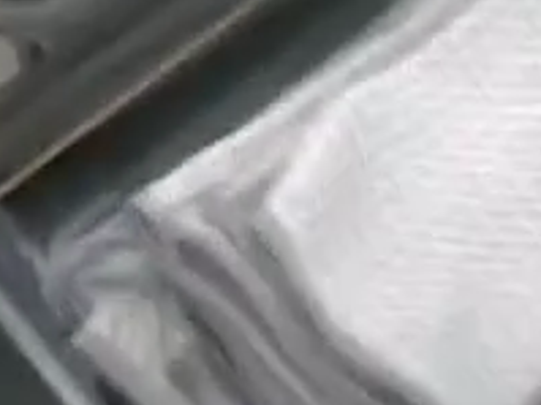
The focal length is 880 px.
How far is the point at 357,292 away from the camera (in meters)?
0.234

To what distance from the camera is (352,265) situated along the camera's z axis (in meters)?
0.237

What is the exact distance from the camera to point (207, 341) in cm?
23.8

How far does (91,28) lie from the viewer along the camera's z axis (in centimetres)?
31.2

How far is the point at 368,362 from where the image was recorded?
0.740 feet

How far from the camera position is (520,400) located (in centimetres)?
23.1

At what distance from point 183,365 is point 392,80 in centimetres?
10.1

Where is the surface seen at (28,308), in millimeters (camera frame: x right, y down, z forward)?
(-79, 35, 280)

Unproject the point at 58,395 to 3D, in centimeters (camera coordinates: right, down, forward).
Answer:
(-6.7, 6.1, 26.8)

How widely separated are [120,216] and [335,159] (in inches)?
2.52

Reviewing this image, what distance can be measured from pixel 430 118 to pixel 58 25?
13.4 centimetres

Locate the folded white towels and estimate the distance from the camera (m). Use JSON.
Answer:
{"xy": [466, 286], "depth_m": 0.241}

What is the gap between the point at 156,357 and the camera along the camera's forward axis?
243 mm

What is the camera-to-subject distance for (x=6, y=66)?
0.302m

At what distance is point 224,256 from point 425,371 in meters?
0.060
